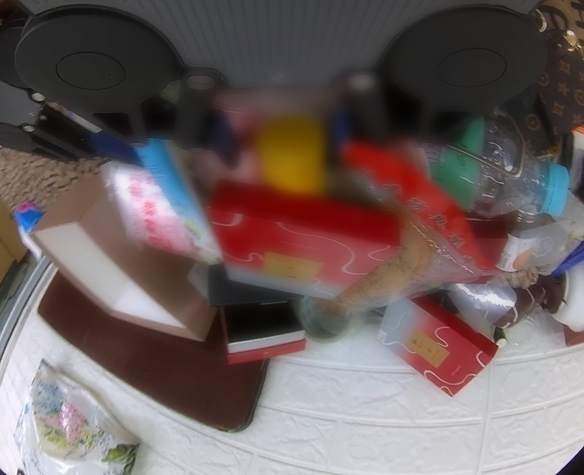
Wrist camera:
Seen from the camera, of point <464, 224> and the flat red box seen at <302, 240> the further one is the flat red box seen at <302, 240>.
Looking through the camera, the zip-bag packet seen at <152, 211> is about 9 inches away.
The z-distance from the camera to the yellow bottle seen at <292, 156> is 5 inches.
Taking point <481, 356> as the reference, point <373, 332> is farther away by 6 inches.
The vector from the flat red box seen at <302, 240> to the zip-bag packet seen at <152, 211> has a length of 6 inches.
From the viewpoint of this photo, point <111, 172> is 10 inches away.
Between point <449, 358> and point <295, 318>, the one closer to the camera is point <449, 358>.
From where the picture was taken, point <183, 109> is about 3 inches away.
